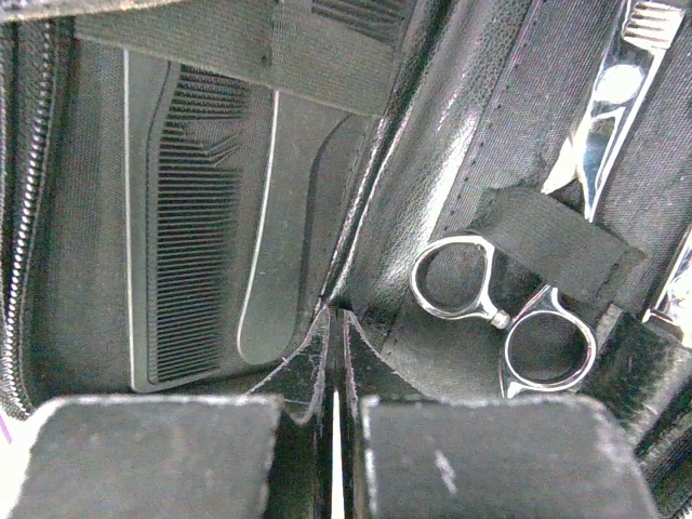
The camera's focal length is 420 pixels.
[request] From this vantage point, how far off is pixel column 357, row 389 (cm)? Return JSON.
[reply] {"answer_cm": 8.1}
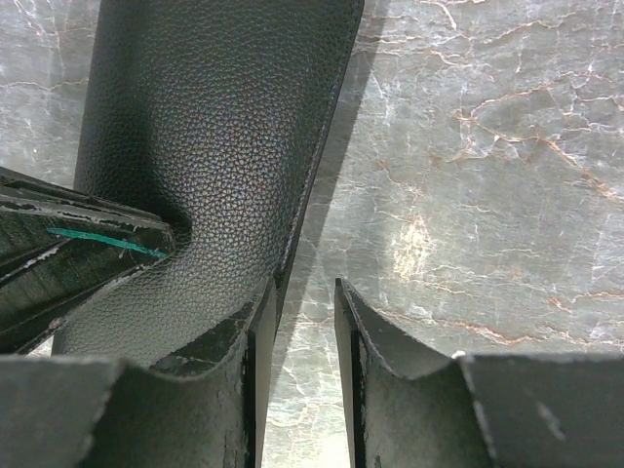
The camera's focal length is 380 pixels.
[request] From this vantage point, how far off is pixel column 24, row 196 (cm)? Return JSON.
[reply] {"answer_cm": 11.4}
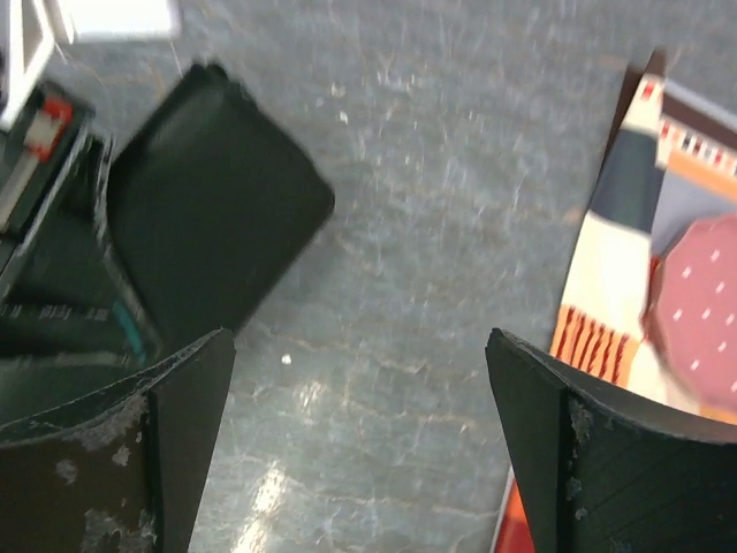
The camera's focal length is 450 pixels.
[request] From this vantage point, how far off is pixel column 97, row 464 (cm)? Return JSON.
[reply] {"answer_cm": 7.3}
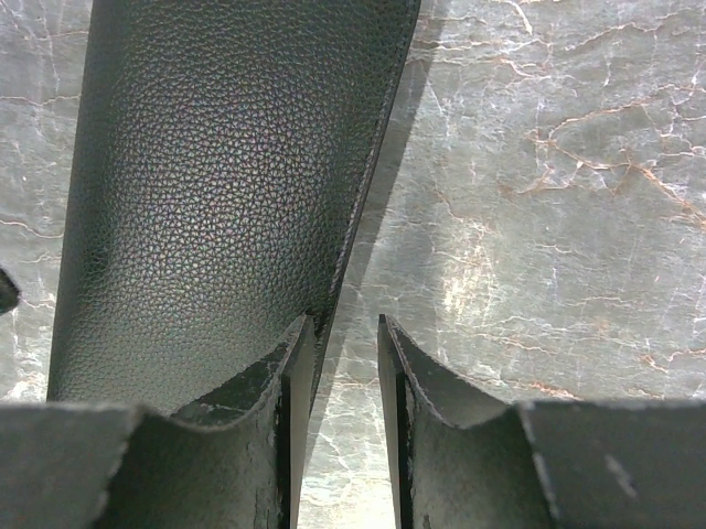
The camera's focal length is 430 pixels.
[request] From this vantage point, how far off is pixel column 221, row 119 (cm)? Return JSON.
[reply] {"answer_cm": 14.2}
